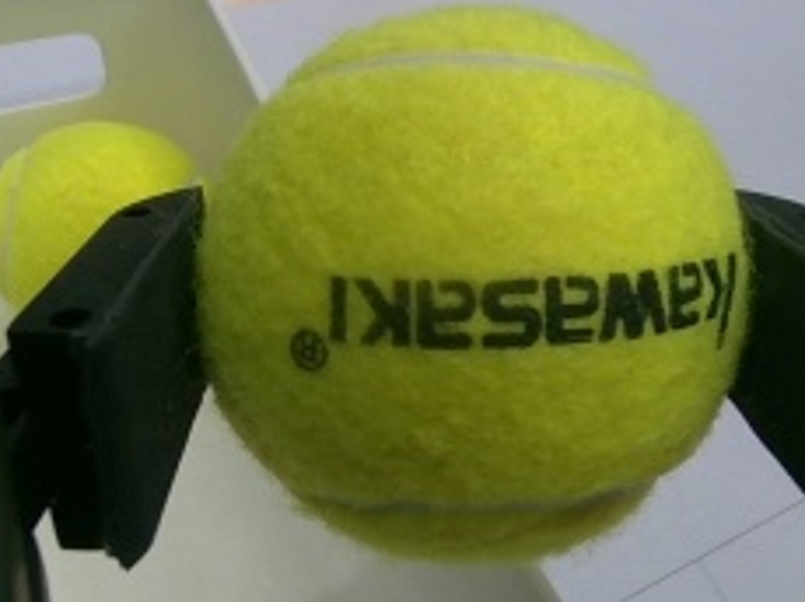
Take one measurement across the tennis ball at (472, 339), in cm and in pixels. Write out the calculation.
Actual span ≈ 5.5 cm
Edge pixels: (472, 8), (472, 558)
Apparent span = 558 - 8 = 550 px
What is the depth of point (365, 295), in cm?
6.4
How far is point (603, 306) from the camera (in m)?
0.064
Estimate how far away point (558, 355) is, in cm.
6.4
